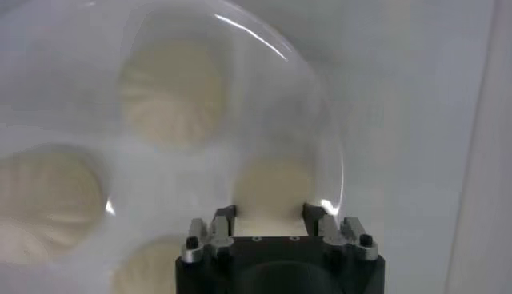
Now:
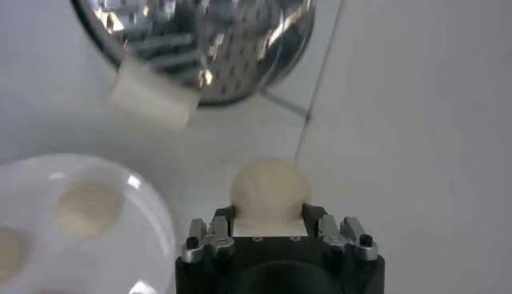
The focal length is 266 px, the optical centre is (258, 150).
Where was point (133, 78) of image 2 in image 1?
out of view
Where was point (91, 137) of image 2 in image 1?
out of view
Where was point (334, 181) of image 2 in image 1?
out of view
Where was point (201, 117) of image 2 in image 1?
out of view
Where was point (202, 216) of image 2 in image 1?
[366, 88]
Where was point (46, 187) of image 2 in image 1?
[104, 72]
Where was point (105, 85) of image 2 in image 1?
out of view
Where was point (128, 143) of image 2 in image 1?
out of view
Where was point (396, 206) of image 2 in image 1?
out of view
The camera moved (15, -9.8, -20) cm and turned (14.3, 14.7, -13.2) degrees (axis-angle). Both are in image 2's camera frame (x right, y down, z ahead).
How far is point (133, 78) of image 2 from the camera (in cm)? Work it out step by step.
Same point in image 1: out of view, so can't triangulate
Depth by eye ~ 27.1 cm
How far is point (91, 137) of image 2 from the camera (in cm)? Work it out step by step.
Same point in image 1: out of view, so can't triangulate
Depth by eye ~ 42.0 cm
